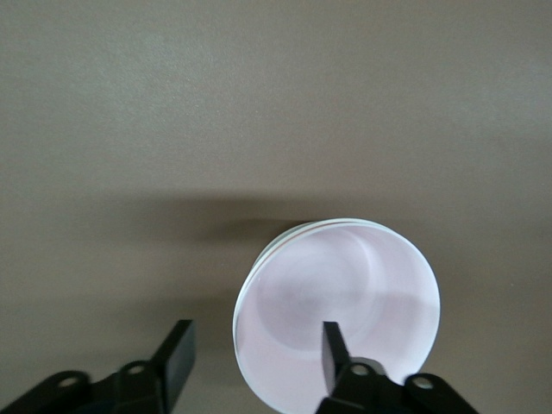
Is pixel column 355, row 365 or is the white bowl near column 278, row 245 the farther one from the camera?
The white bowl near column 278, row 245.
Distance of pixel column 85, row 99 from the lens in mm?
189 mm.
Guess how far pixel column 425, row 103 is from the lens. Answer in mm.
226 mm.
What's the z-distance of pixel column 226, row 146 from the camera in mm?
208 mm.
